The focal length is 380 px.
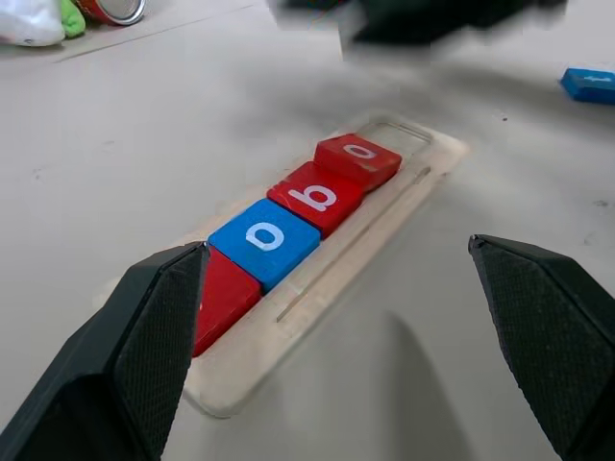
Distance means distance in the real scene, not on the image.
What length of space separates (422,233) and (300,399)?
0.084 metres

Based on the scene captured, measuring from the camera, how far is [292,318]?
126 mm

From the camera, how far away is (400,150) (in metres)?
0.195

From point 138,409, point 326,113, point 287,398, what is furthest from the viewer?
point 326,113

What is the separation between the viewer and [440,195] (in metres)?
0.175

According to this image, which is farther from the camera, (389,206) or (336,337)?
(389,206)

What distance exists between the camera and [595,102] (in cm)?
24.5

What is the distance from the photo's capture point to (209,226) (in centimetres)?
15.5

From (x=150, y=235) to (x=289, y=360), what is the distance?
0.078 meters

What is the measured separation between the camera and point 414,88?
25.0 centimetres

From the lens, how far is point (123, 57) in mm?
276

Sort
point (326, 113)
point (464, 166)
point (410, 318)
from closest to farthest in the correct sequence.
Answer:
point (410, 318) → point (464, 166) → point (326, 113)

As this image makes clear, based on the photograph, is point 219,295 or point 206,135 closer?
point 219,295

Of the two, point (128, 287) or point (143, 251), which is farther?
point (143, 251)

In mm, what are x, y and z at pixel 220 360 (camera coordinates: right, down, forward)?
(-26, 39, 112)

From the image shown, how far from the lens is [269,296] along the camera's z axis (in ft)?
0.422

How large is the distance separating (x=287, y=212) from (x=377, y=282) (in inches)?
1.74

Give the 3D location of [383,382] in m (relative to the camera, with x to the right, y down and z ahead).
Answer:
(0.022, 0.046, 0.113)

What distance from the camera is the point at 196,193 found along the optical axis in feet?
0.561

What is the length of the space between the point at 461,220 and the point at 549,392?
0.334 ft

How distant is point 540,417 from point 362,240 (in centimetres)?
8.9

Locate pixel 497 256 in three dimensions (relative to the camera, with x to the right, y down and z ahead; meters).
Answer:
(0.045, 0.006, 0.091)

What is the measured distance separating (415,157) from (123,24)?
0.922 feet
